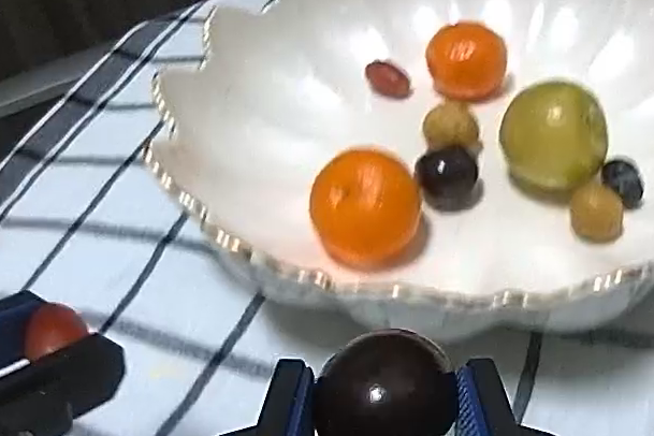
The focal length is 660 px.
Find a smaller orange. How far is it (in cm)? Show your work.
Pixel: (466, 59)
Opposite edges: (425, 61), (507, 61)
Size in the image = 507 − 425 = 82 px
Physical size ≈ 4.3 cm
Distance from the camera = focal length × physical size ÷ size in the image = 660 × 4.3 ÷ 82 = 34.6 cm
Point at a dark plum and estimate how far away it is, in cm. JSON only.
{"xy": [383, 413], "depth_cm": 11.0}
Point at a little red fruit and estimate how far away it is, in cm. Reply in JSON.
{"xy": [389, 78], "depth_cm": 35.7}
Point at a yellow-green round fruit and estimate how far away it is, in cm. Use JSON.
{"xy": [552, 140], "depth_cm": 26.8}
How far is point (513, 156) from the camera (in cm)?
28.1
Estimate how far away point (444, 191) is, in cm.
28.5
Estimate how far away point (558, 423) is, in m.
0.218
